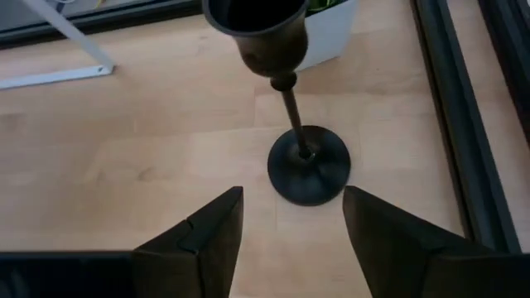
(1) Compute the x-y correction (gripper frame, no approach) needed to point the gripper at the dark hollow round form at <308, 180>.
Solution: Right by 2.3 cm, then down by 4.5 cm
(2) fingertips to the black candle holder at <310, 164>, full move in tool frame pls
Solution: Right by 2.5 cm, then down by 3.4 cm, then forward by 11.1 cm
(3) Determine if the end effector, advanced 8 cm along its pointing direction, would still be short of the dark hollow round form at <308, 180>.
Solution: Yes
